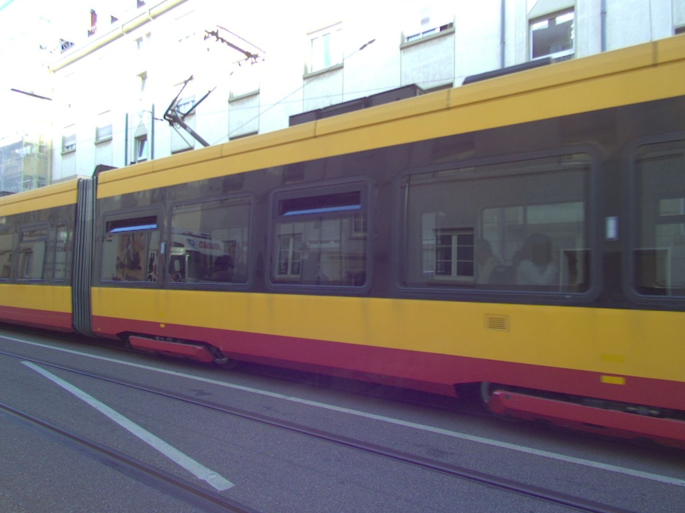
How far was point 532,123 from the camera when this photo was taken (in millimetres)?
4323

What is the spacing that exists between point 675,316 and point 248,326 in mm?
4430

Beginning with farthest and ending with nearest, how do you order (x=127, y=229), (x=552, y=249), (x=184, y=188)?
(x=127, y=229) → (x=184, y=188) → (x=552, y=249)

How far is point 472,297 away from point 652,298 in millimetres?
1346

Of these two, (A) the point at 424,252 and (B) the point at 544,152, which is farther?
(A) the point at 424,252

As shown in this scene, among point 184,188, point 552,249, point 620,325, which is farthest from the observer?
point 184,188

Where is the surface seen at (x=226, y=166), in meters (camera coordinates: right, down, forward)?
(-1.64, -1.23, 6.62)

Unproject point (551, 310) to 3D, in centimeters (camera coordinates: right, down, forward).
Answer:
(175, 44, 421)

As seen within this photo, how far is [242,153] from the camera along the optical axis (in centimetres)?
650

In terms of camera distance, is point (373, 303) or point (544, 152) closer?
point (544, 152)

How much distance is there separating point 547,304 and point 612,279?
20.0 inches

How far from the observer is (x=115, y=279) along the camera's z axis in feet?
26.3

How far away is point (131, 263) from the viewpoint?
27.2 feet

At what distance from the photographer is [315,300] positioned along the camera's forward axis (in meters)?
5.58

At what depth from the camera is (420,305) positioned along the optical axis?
4854 mm

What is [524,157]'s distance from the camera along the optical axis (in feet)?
14.7

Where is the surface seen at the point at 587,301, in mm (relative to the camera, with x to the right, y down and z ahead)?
(1973, 360, 4081)

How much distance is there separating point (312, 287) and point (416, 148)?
1.91 metres

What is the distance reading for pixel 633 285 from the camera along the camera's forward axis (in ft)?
12.9

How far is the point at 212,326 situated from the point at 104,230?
136 inches

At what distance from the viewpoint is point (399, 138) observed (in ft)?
16.9

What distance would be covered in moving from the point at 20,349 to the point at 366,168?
7.70 m

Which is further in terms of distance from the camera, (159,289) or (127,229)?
(127,229)
